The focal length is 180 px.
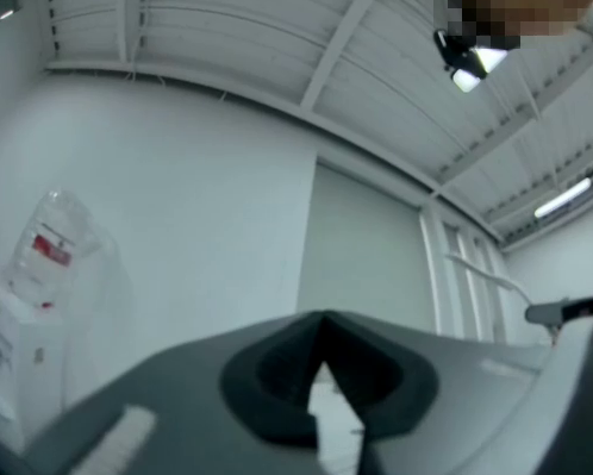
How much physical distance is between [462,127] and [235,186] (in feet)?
7.22

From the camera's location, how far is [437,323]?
1.36 meters

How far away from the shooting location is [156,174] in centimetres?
88.3

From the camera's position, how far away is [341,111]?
1.41m

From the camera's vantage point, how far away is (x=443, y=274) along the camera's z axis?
1468 mm

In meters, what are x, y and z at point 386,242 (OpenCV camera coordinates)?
(0.817, 0.053, 1.510)

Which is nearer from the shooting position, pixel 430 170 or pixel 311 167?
pixel 311 167

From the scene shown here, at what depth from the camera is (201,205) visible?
91.9 cm

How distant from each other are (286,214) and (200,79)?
1.41m

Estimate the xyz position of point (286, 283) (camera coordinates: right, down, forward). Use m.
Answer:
(-0.053, 0.237, 0.910)

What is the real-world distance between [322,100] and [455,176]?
5.716 feet

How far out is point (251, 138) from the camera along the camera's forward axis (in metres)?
1.23

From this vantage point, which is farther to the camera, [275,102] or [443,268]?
[443,268]

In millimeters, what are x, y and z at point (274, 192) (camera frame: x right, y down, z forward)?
(-142, -283, 1106)

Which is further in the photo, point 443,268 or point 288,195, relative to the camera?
point 443,268

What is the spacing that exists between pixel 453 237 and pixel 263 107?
2.99 meters

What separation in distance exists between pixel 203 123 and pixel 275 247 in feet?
3.57

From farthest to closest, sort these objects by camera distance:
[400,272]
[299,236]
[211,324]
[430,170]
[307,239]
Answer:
1. [430,170]
2. [400,272]
3. [307,239]
4. [299,236]
5. [211,324]

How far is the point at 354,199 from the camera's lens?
1572 millimetres

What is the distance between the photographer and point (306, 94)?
1.18 m

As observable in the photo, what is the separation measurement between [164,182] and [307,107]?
47.38 inches

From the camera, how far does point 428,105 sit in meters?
1.12

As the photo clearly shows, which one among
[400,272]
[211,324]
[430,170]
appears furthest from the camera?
[430,170]
